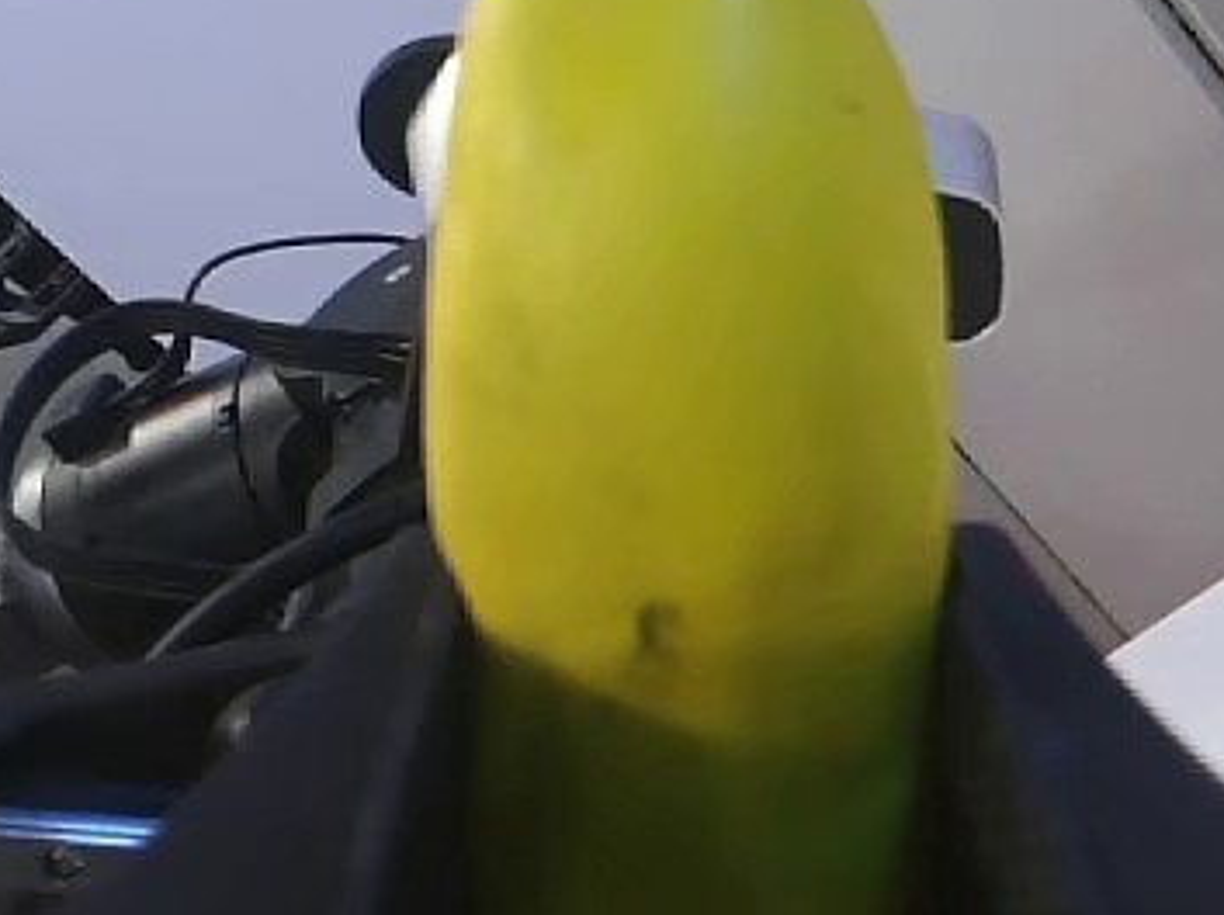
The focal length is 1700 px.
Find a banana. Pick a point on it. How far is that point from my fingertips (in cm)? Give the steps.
Where the fingertips would meet: pixel (691, 571), depth ≈ 12.1 cm
Banana: pixel (688, 296), depth ≈ 8.9 cm
Forward = object depth − fingertip depth = 8.9 − 12.1 = -3.2 cm
Right of the fingertips ≈ 0.0 cm
Down from the fingertips ≈ -2.1 cm
Straight-line distance = √(forward² + right² + down²) = √((-3.2)² + 0.0² + (-2.1)²) = 3.8 cm
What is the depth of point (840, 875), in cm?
9.7
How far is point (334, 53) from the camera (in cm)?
116.9
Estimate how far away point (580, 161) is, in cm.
9.0
